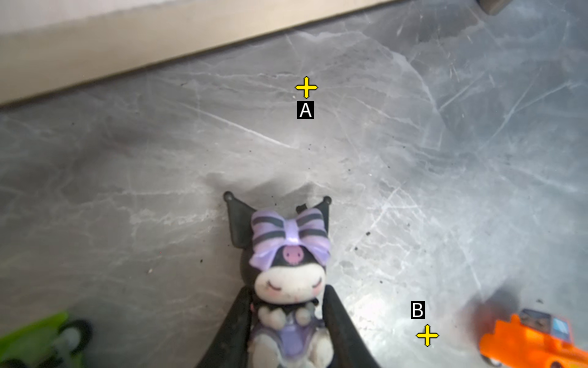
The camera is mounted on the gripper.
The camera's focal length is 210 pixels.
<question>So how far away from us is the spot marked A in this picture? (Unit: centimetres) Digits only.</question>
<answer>13.1</answer>
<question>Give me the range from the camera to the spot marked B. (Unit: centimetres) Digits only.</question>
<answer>11.4</answer>
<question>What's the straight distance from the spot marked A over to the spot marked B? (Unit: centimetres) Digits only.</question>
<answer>15.1</answer>
